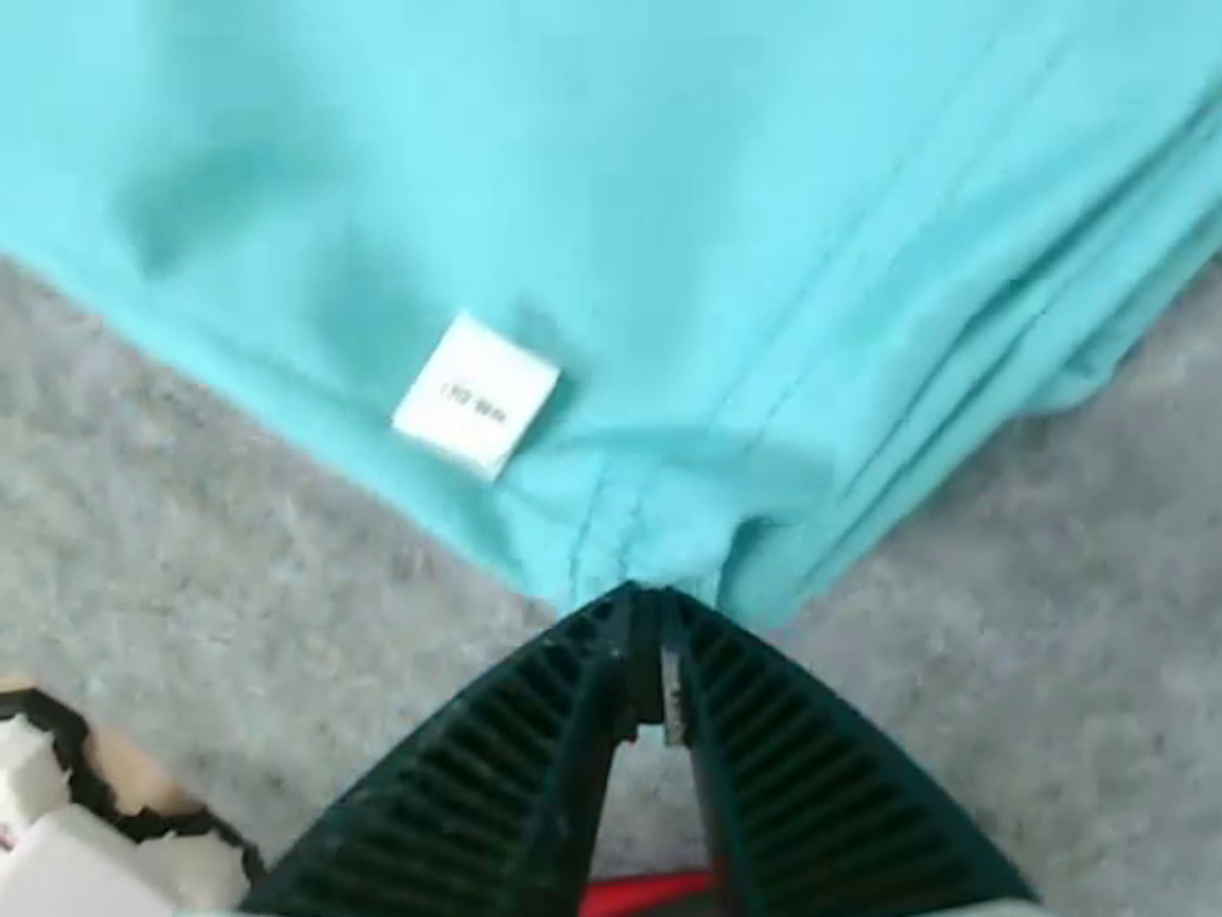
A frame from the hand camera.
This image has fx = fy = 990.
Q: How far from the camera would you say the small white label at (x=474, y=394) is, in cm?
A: ~15.2 centimeters
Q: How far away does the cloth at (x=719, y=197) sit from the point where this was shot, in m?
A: ~0.133 meters
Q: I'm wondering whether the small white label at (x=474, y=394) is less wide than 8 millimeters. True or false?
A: false
